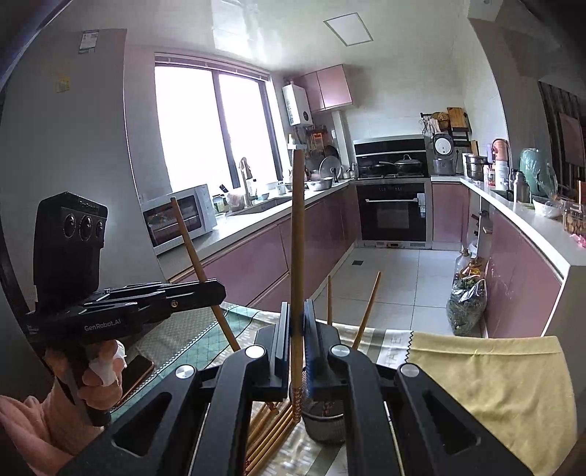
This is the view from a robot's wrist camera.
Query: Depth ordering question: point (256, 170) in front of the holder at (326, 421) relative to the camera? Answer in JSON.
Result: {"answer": false}
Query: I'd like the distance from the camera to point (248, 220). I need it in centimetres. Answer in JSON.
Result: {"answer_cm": 123}
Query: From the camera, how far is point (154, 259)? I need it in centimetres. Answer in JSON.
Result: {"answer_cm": 60}
